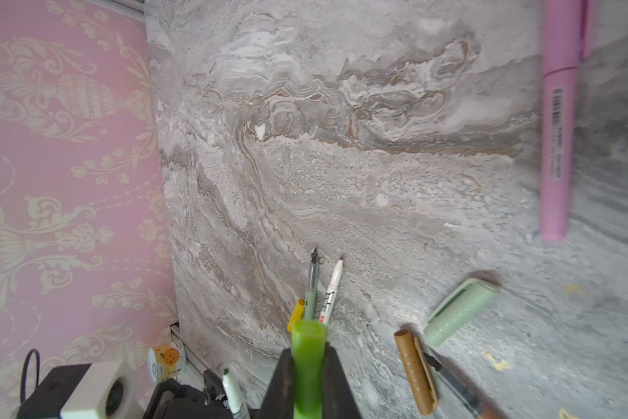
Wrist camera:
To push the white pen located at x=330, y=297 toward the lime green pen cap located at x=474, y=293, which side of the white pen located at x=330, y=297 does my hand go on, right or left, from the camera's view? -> left
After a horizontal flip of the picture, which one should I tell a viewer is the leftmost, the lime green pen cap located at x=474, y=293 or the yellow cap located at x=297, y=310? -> the lime green pen cap
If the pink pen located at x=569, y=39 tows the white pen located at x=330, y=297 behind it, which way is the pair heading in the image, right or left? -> right
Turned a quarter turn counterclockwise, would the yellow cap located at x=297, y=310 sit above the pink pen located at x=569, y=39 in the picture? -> no
